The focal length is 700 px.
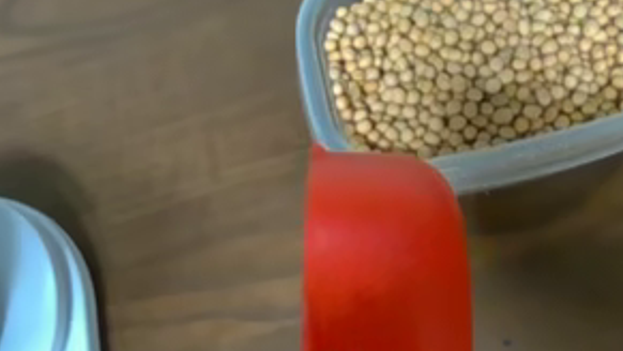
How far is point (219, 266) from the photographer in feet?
1.140

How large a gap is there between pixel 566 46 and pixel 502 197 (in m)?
0.076

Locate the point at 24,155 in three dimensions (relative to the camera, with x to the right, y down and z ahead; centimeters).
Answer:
(-16.8, -1.2, 40.2)

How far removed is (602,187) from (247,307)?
176mm

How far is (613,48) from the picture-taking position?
295 millimetres

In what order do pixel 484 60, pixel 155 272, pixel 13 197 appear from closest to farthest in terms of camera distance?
1. pixel 484 60
2. pixel 155 272
3. pixel 13 197

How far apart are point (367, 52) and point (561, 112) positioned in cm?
8.6

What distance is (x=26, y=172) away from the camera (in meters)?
0.396

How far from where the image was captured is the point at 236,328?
333mm

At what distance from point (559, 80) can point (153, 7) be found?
24.8 centimetres

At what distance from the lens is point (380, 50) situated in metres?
0.312

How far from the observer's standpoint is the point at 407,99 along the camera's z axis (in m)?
0.301

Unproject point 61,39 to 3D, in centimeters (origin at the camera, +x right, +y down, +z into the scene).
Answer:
(-15.7, -8.5, 43.0)

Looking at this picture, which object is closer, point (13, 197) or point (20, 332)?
point (20, 332)

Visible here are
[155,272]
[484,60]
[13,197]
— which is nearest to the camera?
[484,60]

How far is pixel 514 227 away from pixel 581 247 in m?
0.030

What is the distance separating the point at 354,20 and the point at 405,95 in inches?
1.74

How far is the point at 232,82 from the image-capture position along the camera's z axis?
38.9 centimetres

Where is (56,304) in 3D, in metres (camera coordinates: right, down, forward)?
(-0.117, 0.060, 0.315)

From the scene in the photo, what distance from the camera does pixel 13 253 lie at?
1.073ft

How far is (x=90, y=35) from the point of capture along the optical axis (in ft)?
1.397

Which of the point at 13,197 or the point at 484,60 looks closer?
the point at 484,60
